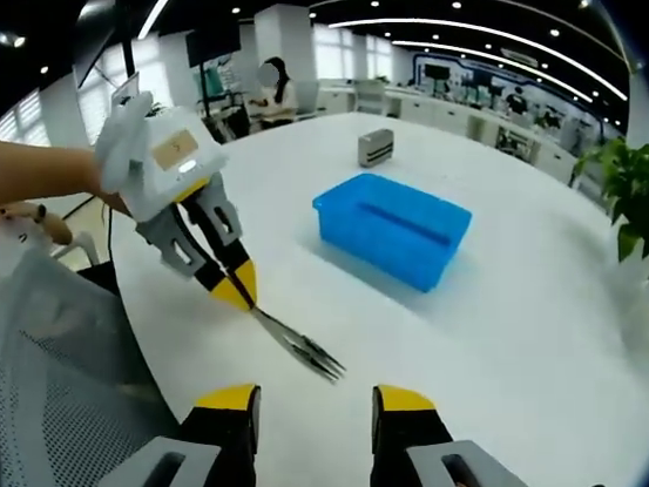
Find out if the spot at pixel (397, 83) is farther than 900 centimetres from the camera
no
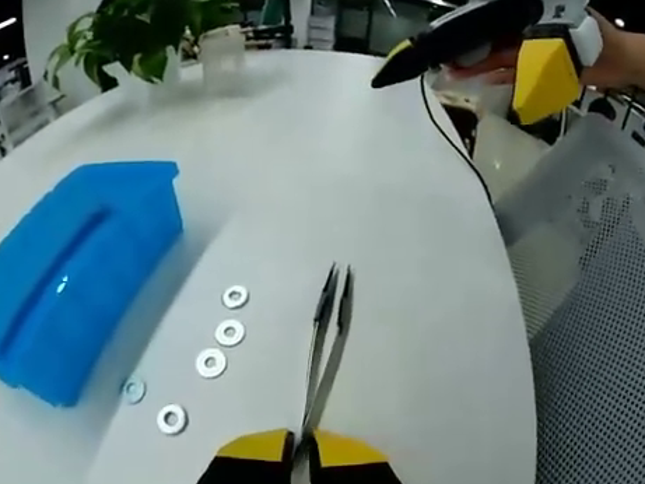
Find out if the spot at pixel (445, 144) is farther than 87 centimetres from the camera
no
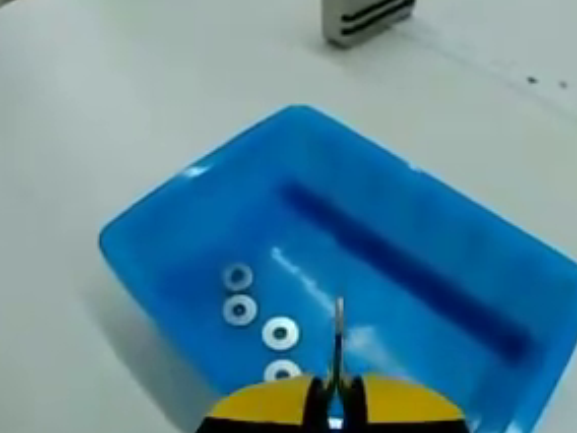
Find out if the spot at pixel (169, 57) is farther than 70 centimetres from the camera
no
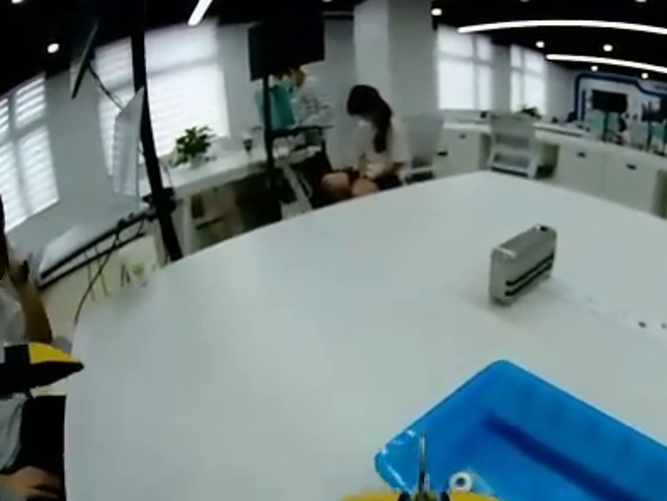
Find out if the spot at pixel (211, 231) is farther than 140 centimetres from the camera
yes
